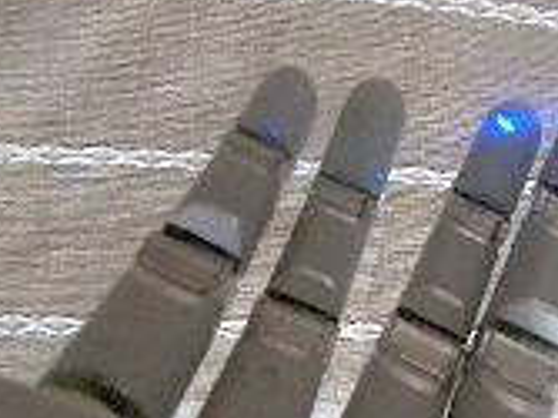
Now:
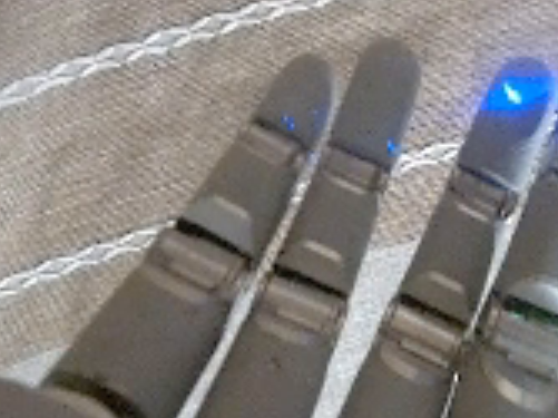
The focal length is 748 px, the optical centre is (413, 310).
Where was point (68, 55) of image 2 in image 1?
[4, 139]
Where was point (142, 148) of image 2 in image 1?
[45, 242]
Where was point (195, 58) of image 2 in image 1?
[124, 178]
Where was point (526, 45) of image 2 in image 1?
hidden
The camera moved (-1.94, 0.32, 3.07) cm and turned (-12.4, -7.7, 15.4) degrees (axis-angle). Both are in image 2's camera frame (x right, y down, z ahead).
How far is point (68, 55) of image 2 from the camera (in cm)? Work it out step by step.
In image 1: (4, 139)
Lens distortion: small, but non-square pixels can throw off triangulation
Depth by eye ≈ 44.1 cm
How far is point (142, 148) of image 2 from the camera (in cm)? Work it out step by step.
In image 1: (45, 242)
Lens distortion: small, but non-square pixels can throw off triangulation
Depth by eye ≈ 47.1 cm
